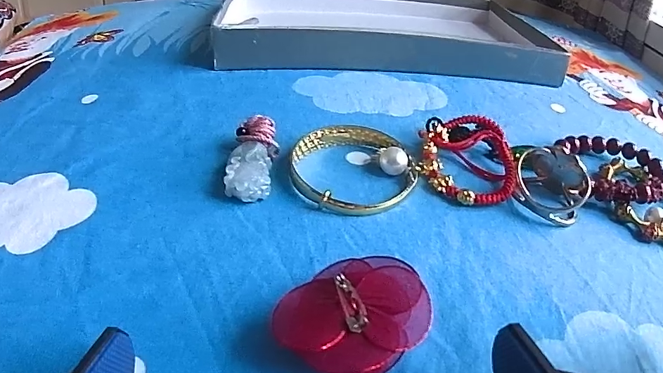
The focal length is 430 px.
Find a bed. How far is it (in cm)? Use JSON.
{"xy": [174, 281], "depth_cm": 15.6}
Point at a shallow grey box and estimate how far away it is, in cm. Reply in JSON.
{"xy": [386, 53], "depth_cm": 30.0}
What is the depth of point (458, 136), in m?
0.228
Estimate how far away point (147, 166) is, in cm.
21.0
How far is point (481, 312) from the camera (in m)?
0.150
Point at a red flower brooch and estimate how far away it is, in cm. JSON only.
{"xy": [353, 317], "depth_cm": 12.2}
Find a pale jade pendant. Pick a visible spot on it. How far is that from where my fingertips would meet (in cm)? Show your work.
Where the fingertips would meet: at (313, 322), depth ≈ 13.1 cm
Pale jade pendant: at (247, 173), depth ≈ 19.0 cm
Ahead = object depth − fingertip depth = 19.0 − 13.1 = 5.9 cm
Right of the fingertips ≈ -2.9 cm
Down from the fingertips ≈ -5.1 cm
Total distance = √(ahead² + right² + down²) = √(5.9² + (-2.9)² + (-5.1)²) = 8.3 cm
